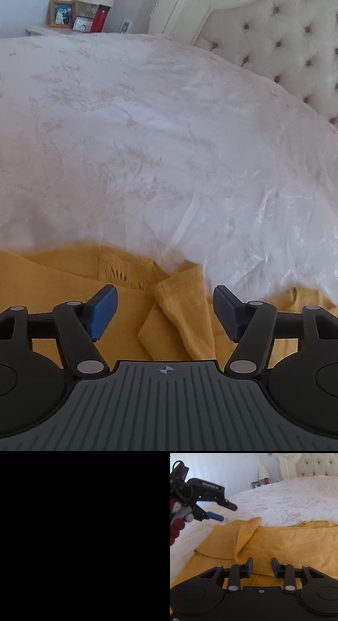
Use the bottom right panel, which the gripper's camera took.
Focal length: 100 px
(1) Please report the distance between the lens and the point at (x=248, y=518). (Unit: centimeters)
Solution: 33.0 centimeters
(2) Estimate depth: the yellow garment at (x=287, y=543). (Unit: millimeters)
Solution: 180 millimeters
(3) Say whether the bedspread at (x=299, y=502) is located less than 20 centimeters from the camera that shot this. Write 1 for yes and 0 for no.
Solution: 0
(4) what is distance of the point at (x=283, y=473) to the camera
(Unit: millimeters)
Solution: 1128 millimeters
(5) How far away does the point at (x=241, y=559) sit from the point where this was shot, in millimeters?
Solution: 179 millimeters
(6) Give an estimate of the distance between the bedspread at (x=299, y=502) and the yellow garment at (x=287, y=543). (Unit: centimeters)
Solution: 28.9 centimeters
